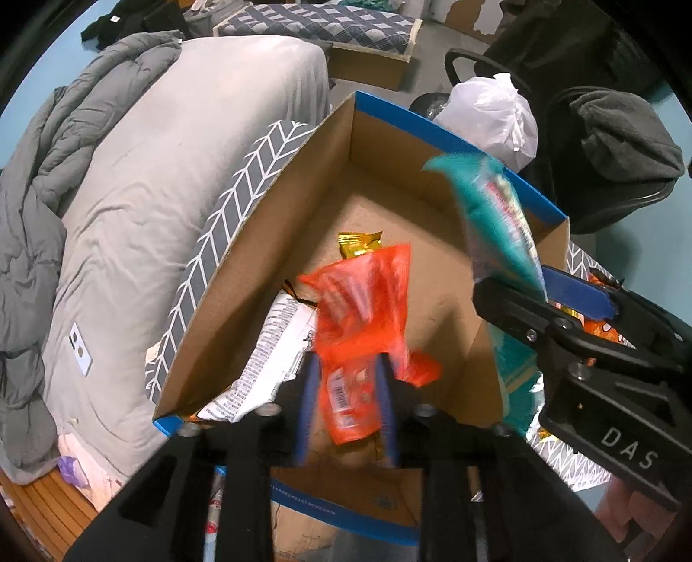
**Question:** the camera and the point at (403, 425) less than 3 centimeters apart?
(a) No (b) Yes
**Answer:** a

**Question:** is the point at (453, 237) nearer to camera compared to the point at (283, 202)
(a) No (b) Yes
**Answer:** a

**Question:** how far is the point at (507, 299) from the point at (453, 237) in real life
(a) 61.8 centimeters (b) 35.5 centimeters (c) 20.4 centimeters (d) 11.7 centimeters
**Answer:** c

**Question:** the depth at the point at (177, 116)?
(a) 35.2 centimeters (b) 57.3 centimeters
**Answer:** b

**Question:** Has the point at (334, 248) got more than 20 centimeters of space between it and the camera?
(a) Yes (b) No
**Answer:** a

**Question:** distance from camera to the point at (363, 182)?
(a) 27.9 centimeters (b) 44.5 centimeters
**Answer:** a

**Question:** I want to know how far the point at (507, 299) is from the camera.
(a) 9.1 centimeters (b) 5.2 centimeters
**Answer:** a

